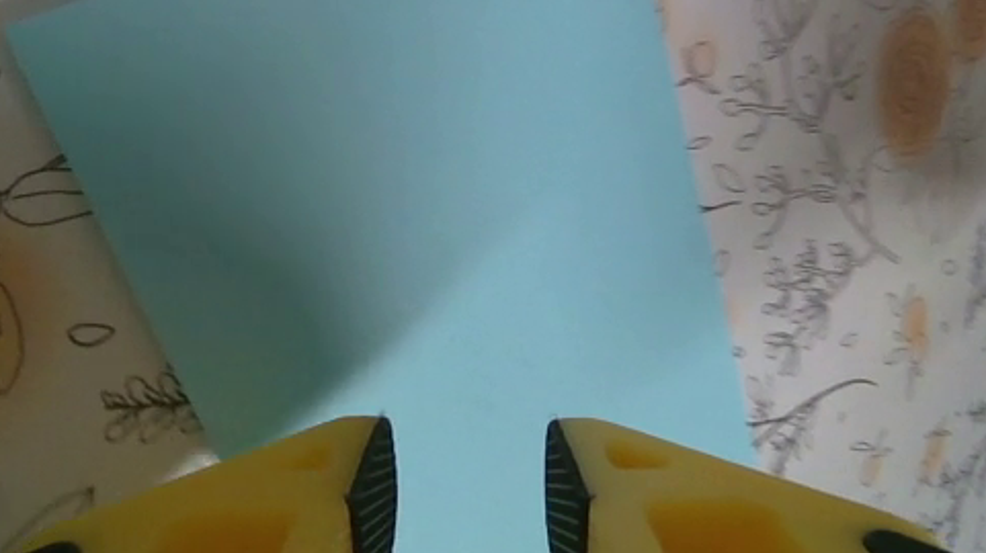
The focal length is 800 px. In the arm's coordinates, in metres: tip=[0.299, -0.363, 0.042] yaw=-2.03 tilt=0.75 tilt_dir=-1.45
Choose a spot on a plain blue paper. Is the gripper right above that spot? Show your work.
Plain blue paper: at (374, 140)
Going straight down, the gripper lands at: (363, 395)
Offset right in the image ≈ 0.002 m
Offset up in the image ≈ 0.037 m
Image right, in the arm's axes = (cos(yaw), sin(yaw)) = (cos(-2.03), sin(-2.03)) = (-0.443, -0.896)
Image up, in the arm's axes = (-sin(yaw), cos(yaw)) = (0.896, -0.443)
Move = offset right * image right + offset up * image up = 0.002 * (-0.443, -0.896) + 0.037 * (0.896, -0.443) = (0.032, -0.018) m
New position = tip + move = (0.299, -0.363) + (0.032, -0.018) = (0.331, -0.381) m
Distance to move = sqrt(0.032^2 + (-0.018)^2) = 0.037 m
Lined up (within 0.02 m)? 0.037 >= 0.02, so no
